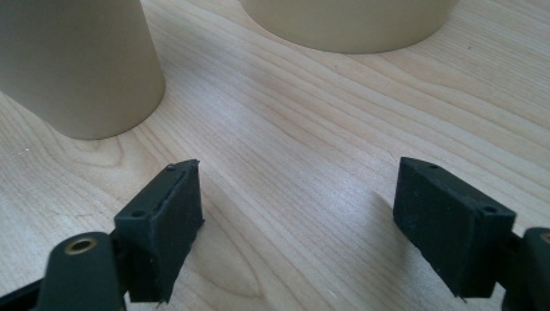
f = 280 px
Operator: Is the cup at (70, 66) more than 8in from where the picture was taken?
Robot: no
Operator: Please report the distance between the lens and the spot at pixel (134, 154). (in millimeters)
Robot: about 116mm
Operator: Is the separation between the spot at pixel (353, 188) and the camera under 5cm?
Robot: no
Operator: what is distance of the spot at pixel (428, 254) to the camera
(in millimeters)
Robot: about 74mm
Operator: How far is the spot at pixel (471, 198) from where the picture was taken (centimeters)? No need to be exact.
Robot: about 6cm
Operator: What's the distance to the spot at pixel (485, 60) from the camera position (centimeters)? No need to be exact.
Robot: about 14cm
